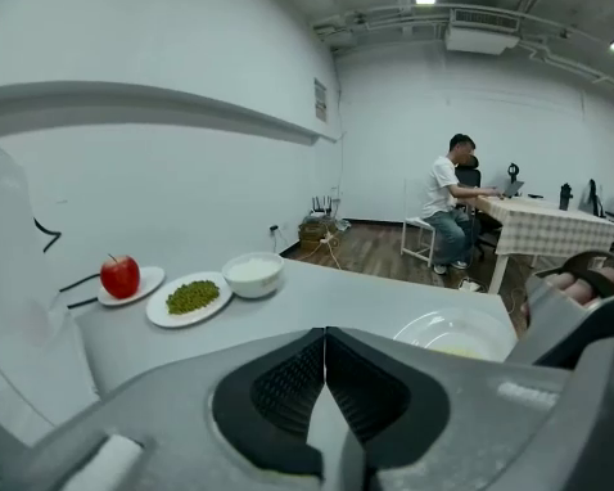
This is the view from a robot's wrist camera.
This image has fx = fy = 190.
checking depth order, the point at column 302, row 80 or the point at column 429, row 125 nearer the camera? the point at column 302, row 80
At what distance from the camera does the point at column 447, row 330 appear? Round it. around 0.2 meters
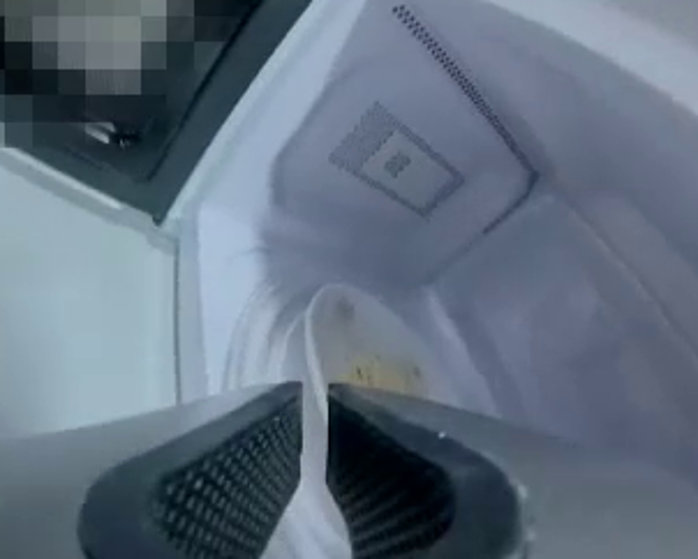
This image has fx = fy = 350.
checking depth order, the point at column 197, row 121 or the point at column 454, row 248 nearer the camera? the point at column 197, row 121
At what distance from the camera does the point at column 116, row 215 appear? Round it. around 0.2 meters
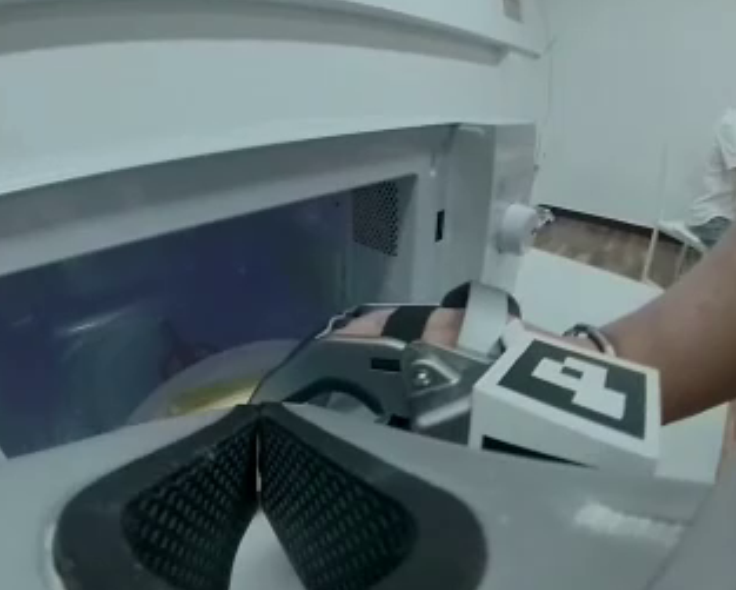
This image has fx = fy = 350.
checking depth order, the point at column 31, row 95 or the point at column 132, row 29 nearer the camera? the point at column 31, row 95
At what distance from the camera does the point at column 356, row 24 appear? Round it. around 1.4 meters
